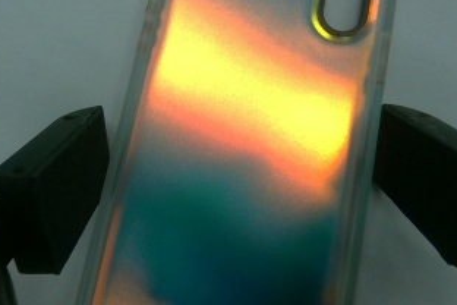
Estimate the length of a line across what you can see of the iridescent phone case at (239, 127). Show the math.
Real span ≈ 7.3 cm
Edge pixels: (123, 112), (374, 146)
Apparent span = √((374 - 123)² + (146 - 112)²) = 253 px
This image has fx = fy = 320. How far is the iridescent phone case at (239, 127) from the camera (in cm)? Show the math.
Distance from the camera = focal length × real span / apparent span = 320 × 7.3 / 253 = 9.2 cm
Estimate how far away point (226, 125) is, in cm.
9.4
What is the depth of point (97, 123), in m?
0.075
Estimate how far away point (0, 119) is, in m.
0.101
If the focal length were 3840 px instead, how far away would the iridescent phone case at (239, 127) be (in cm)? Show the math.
Distance from the camera = focal length × real span / apparent span = 3840 × 7.3 / 253 = 110.8 cm
